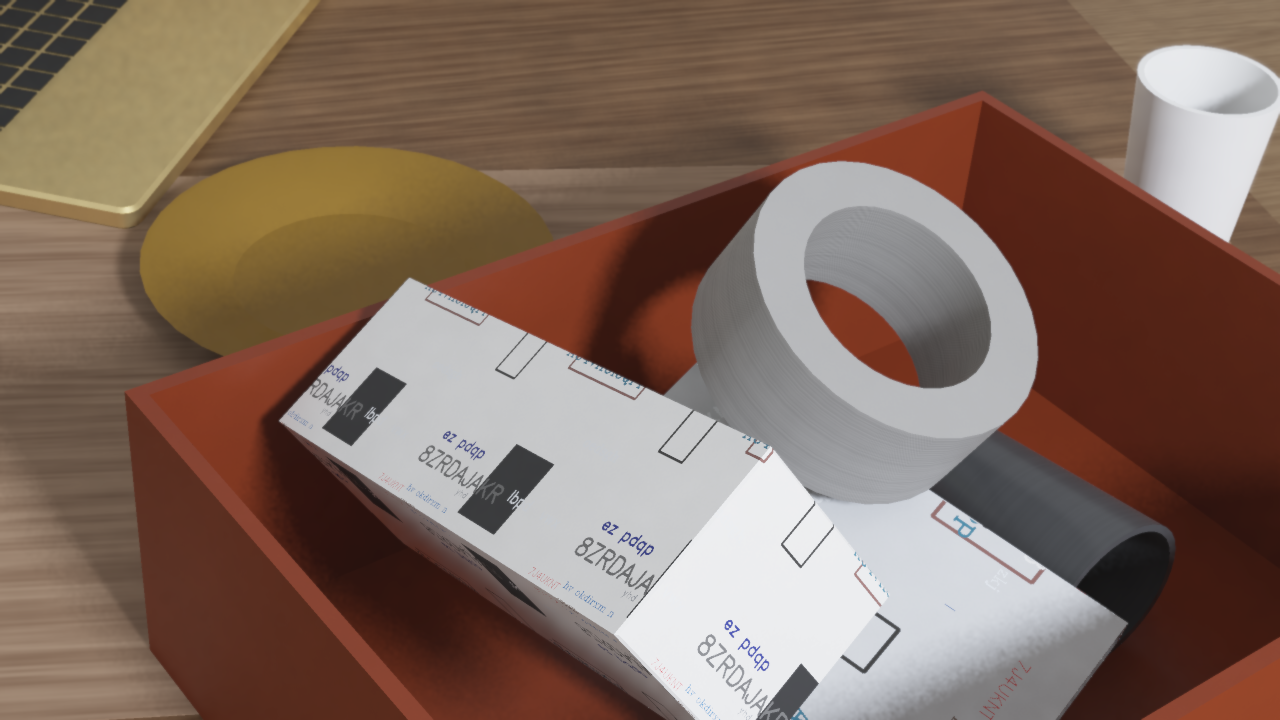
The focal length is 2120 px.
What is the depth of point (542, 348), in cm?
67.2
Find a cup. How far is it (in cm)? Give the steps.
Position in the image: (1198, 143)
Edges: (1132, 108), (1260, 158)
Size in pixels = sqrt((1260 - 1132)^2 + (158 - 108)^2) = 137 px
Physical size: about 6.1 cm
Distance from the camera = focal length * physical size / size in pixels = 2120 * 6.1 / 137 = 94.4 cm
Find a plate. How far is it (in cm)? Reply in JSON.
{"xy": [322, 239], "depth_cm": 99.4}
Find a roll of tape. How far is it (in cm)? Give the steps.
Position in the image: (906, 281)
Edges: (740, 231), (988, 436)
Size in pixels = sqrt((988 - 740)^2 + (436 - 231)^2) = 322 px
Physical size: about 11.1 cm
Distance from the camera = focal length * physical size / size in pixels = 2120 * 11.1 / 322 = 73.1 cm
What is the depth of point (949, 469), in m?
0.753
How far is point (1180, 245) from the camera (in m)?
0.840
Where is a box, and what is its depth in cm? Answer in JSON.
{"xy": [591, 509], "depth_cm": 60.7}
